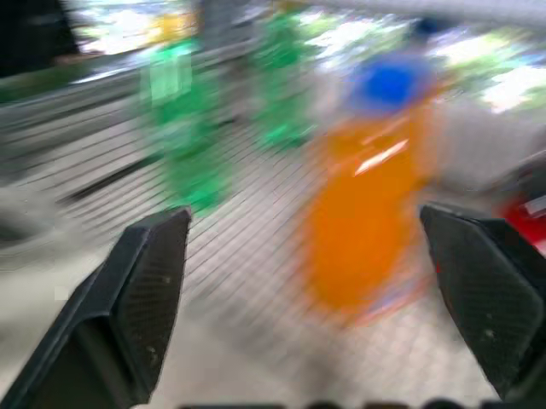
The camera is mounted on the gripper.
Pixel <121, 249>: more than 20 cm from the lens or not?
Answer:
nope
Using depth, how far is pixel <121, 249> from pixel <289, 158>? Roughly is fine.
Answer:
34 cm
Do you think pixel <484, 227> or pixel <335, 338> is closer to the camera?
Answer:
pixel <484, 227>
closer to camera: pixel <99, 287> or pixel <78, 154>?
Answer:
pixel <99, 287>
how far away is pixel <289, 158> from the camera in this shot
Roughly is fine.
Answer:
40 cm
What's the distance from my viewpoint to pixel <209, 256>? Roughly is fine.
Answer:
27 cm
